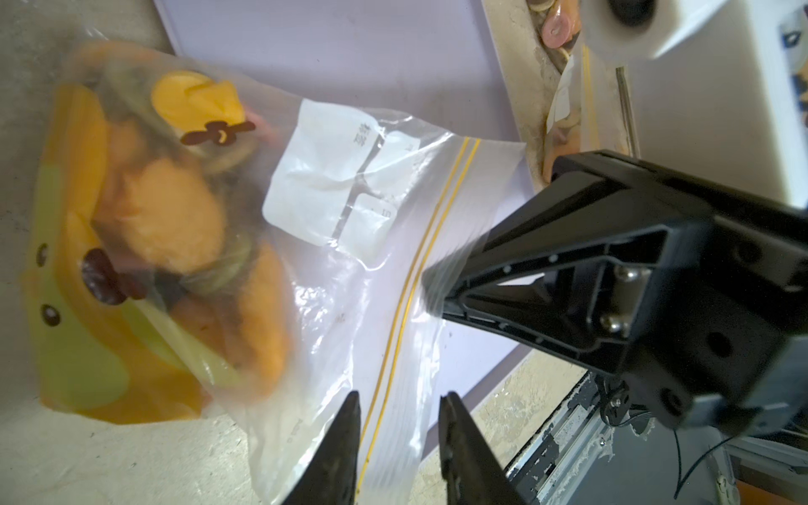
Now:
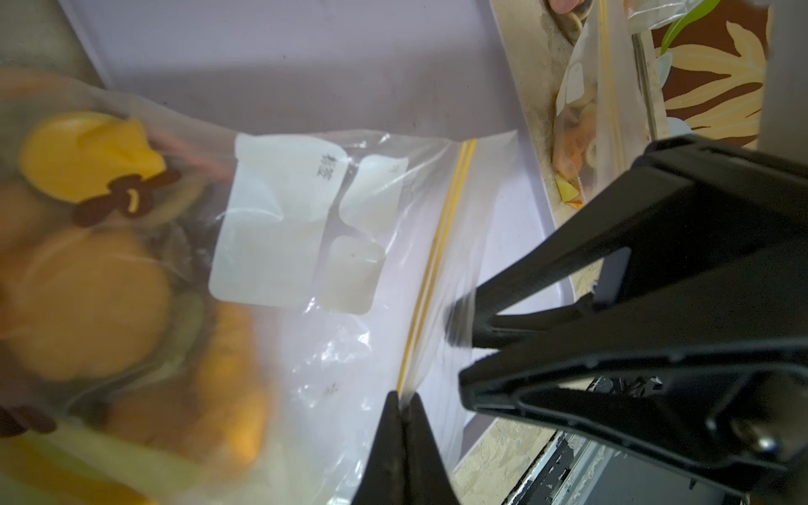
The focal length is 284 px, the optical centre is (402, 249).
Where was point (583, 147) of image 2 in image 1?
hidden
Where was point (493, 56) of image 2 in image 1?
[493, 78]
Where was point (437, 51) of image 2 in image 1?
[445, 69]
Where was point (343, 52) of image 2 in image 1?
[367, 62]
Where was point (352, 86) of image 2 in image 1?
[373, 90]
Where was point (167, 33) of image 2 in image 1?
[230, 33]
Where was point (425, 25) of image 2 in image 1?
[435, 47]
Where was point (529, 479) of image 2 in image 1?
[516, 466]
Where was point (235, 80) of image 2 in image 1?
[280, 75]
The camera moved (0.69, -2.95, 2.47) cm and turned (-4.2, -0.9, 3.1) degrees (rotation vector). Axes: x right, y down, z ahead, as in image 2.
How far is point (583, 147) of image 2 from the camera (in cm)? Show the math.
Same point in image 1: hidden, so can't triangulate
Depth by eye ≈ 26.8 cm
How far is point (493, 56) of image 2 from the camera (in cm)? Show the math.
Same point in image 1: (493, 78)
Lens distortion: small, but non-square pixels can throw off triangulation
Depth by eye ≈ 25.6 cm
